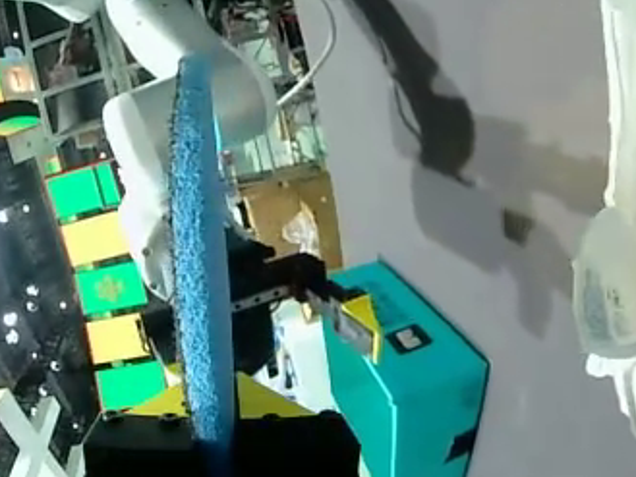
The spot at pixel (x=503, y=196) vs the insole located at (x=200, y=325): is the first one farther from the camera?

Yep.

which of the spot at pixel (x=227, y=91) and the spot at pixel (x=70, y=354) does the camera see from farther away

The spot at pixel (x=70, y=354).

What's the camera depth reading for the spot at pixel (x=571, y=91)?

10.6 inches.

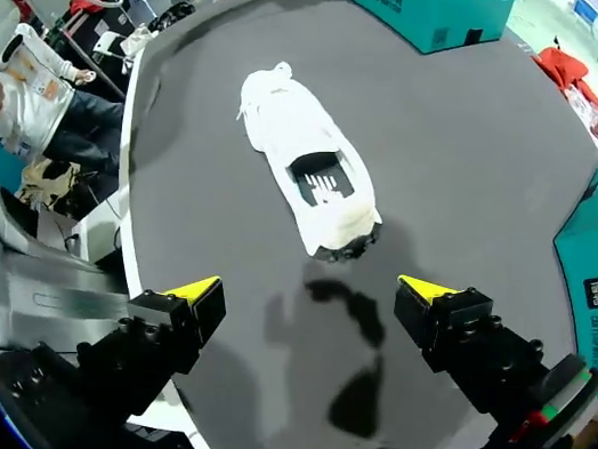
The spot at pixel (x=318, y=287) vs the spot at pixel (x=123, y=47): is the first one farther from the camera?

Nope.

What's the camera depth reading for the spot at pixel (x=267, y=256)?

11.7 inches.

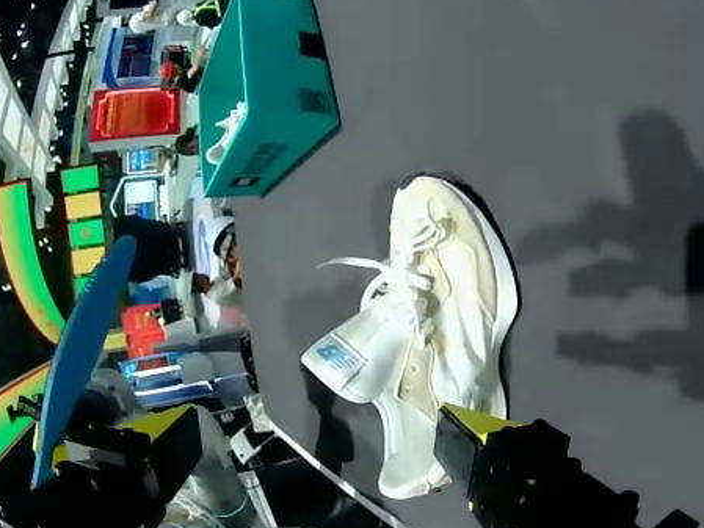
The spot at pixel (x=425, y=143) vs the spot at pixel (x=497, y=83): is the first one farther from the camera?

Yep.

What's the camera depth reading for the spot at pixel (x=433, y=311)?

10.0 inches.

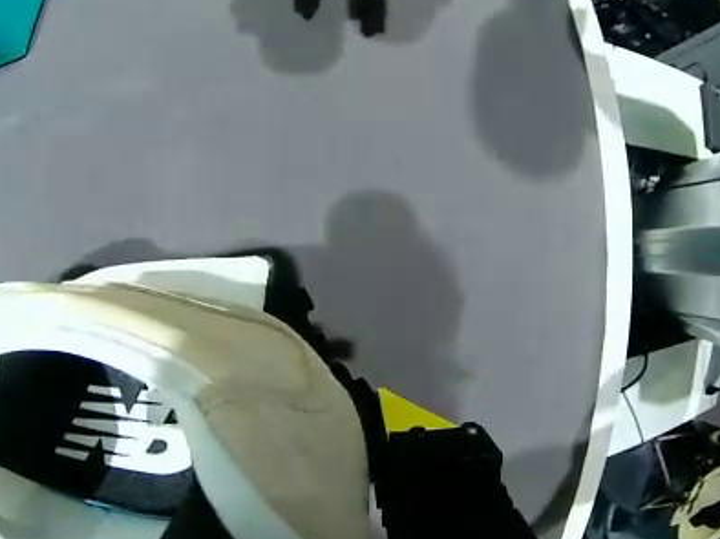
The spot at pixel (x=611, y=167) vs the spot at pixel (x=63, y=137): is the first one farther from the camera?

Yep.

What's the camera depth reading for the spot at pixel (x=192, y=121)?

11.3 inches.

